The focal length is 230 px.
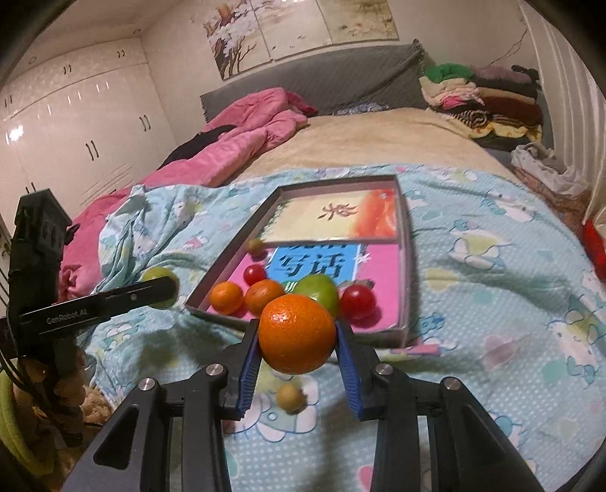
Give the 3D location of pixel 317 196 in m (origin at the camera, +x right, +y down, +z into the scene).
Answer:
(0.030, -0.120, 0.393)

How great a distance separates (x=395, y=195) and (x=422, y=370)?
27.0 centimetres

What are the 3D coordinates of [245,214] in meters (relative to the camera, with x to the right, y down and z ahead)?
(-0.105, -0.097, 0.429)

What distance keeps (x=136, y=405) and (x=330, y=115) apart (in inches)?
76.65

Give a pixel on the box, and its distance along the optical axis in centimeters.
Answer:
(407, 265), 20.0 centimeters

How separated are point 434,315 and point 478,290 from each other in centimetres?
6.2

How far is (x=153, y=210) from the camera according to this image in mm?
464

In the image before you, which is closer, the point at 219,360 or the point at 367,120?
the point at 219,360

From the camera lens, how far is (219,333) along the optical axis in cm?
21.3

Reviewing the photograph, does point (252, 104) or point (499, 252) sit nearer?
point (499, 252)

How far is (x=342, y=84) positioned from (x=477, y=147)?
4.802 feet

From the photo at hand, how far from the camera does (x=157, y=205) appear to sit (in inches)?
18.93

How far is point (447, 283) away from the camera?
19.6 cm

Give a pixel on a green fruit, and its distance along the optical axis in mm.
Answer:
(322, 289), 188 mm

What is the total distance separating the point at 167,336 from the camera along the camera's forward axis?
0.726 feet

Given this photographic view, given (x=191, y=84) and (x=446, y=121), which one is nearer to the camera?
(x=446, y=121)

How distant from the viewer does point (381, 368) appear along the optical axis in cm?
7.5

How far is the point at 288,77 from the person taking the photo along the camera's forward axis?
1.526m

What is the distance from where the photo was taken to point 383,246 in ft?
0.864

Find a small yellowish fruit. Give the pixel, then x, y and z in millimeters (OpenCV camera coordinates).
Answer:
(289, 397), at (-9, 102, 159)
